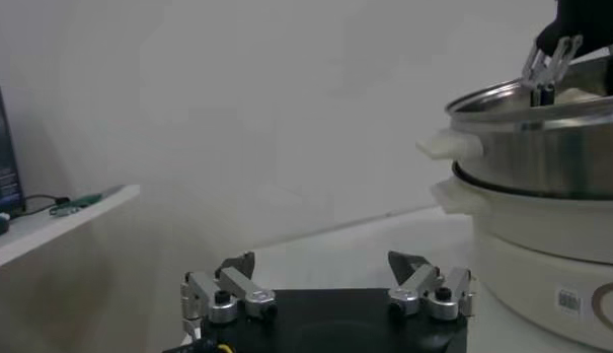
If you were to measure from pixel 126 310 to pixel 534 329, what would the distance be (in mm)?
845

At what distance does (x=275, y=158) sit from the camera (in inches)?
26.92

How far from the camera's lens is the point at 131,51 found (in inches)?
25.70

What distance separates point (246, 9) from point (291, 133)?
0.242 meters

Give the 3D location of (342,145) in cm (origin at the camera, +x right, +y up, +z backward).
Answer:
(7.3, 6.1, -66.5)

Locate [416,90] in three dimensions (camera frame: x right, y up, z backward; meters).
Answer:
(0.208, 0.161, -0.628)

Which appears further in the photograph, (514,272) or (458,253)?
(458,253)

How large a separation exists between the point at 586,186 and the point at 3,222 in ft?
2.259

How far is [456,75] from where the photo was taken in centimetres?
61.5

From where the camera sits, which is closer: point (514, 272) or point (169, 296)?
point (514, 272)

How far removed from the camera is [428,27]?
599 mm

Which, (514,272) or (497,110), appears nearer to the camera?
(514,272)

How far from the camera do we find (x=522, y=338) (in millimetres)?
318

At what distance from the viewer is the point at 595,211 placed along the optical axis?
0.245 m

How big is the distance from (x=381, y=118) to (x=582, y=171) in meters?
0.422

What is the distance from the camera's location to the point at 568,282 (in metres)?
0.274

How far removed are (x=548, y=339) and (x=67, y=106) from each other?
34.59 inches

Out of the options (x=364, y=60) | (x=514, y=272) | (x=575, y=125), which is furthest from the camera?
(x=364, y=60)

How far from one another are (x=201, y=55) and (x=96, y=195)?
318 millimetres

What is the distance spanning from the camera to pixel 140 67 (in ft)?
2.163

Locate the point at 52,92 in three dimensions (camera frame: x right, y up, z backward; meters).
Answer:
(-0.532, 0.174, -0.688)

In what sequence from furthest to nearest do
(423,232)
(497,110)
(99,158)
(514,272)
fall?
(99,158) → (423,232) → (497,110) → (514,272)

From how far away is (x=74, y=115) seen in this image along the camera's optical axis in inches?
27.40
